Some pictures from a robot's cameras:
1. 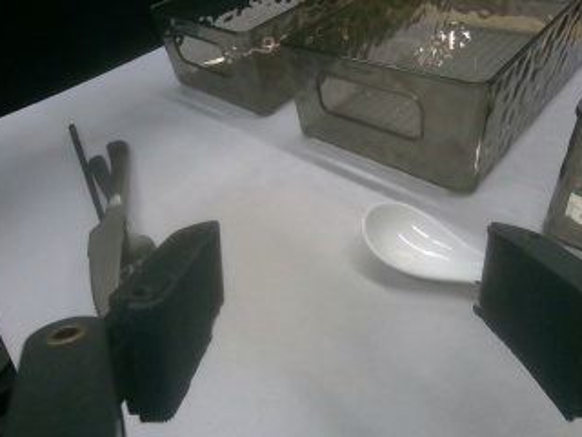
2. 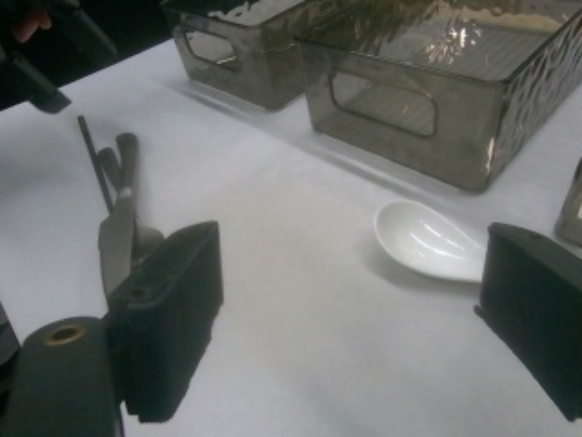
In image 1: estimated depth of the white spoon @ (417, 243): 22cm.
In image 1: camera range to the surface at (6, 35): 65cm.
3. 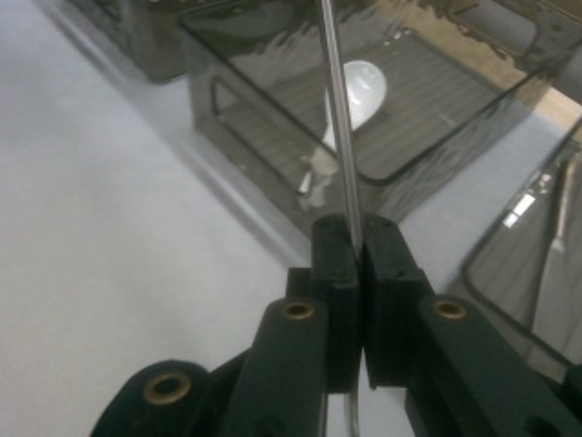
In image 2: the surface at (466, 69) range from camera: 35cm.
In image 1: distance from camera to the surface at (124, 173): 34cm.
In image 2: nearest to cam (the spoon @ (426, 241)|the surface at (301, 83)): The spoon @ (426, 241).
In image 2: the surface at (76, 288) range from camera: 25cm.
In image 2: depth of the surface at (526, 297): 8cm.
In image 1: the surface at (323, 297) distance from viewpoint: 21cm.
